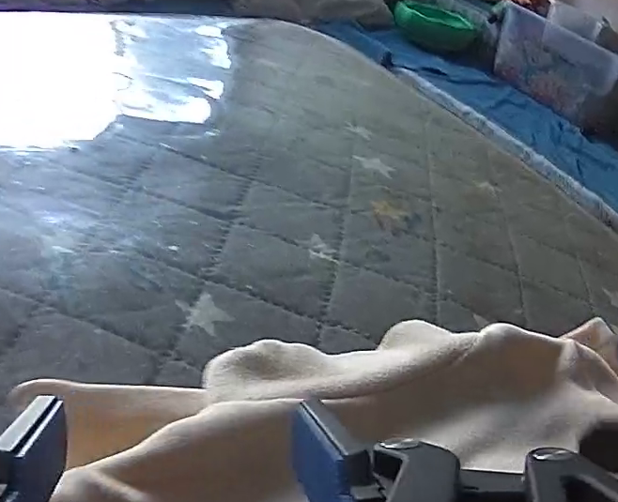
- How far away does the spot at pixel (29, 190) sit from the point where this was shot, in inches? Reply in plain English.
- Close to 12 inches.
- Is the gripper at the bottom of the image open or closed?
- The gripper is open.
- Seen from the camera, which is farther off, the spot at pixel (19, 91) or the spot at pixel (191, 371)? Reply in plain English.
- The spot at pixel (19, 91) is further away.
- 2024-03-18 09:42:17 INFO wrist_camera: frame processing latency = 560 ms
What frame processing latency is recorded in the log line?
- 560 ms
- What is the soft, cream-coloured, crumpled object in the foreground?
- A piece of fabric
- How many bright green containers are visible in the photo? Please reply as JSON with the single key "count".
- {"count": 1}
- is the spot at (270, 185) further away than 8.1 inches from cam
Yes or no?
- Yes.
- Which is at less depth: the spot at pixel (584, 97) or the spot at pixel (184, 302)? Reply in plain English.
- The spot at pixel (184, 302).
